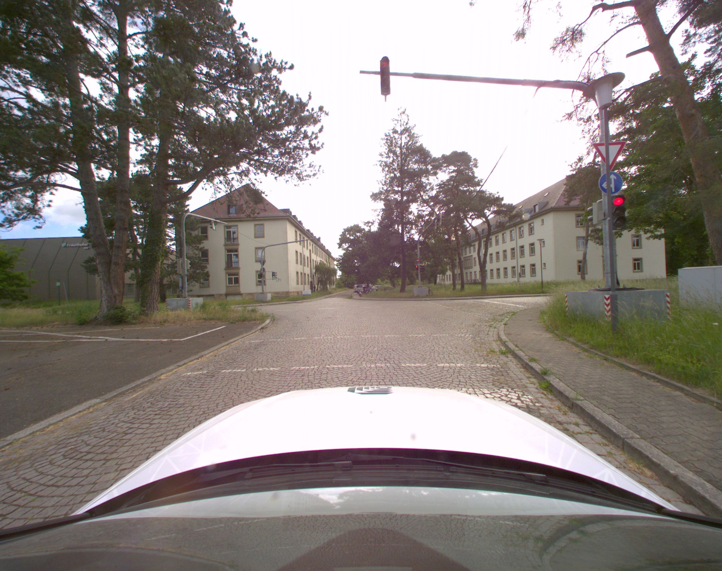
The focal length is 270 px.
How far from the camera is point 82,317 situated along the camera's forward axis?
38.8 feet

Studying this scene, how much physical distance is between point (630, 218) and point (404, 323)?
16.2 metres

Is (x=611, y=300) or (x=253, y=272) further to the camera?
(x=253, y=272)

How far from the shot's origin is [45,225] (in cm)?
1425

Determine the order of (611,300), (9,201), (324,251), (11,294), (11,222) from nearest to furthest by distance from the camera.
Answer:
(611,300), (9,201), (11,222), (11,294), (324,251)

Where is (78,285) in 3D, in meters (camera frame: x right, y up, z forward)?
(-42.46, -0.26, 39.89)

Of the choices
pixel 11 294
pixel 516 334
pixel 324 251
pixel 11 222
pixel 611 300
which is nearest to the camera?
pixel 611 300

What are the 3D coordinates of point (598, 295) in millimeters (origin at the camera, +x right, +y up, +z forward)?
(5747, -287, 6685)

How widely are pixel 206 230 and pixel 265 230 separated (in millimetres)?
11186

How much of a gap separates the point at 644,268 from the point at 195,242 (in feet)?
209

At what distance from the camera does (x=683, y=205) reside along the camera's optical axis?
8.21 meters

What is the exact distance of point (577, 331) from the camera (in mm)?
6333

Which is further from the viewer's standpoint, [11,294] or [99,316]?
[11,294]

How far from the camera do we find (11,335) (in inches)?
384

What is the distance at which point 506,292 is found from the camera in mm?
27532

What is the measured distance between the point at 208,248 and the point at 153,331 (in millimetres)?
34178

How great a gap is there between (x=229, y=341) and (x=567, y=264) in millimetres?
47353

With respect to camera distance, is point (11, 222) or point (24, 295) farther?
point (24, 295)

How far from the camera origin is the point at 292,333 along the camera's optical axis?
932cm

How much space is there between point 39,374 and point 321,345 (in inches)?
219

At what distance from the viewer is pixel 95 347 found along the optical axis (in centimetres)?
760

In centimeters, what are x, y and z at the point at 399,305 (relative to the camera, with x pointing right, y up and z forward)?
(244, -156, 1979)

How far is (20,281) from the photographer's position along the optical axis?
28523mm
